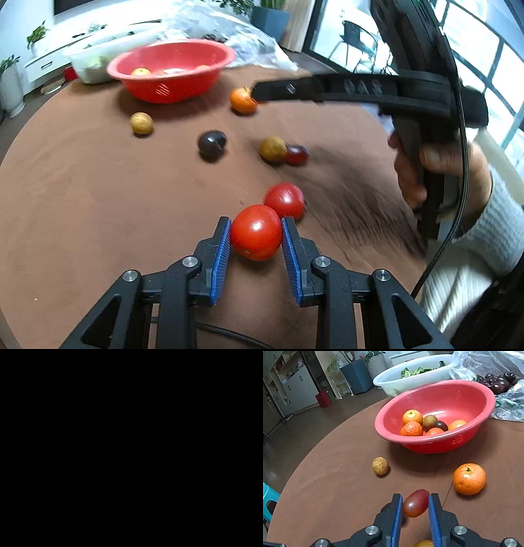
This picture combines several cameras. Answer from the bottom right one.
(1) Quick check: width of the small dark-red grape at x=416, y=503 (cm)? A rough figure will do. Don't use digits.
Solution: two centimetres
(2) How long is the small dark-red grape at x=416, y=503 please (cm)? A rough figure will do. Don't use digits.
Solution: three centimetres
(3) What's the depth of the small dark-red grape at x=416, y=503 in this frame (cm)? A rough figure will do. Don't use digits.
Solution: twelve centimetres
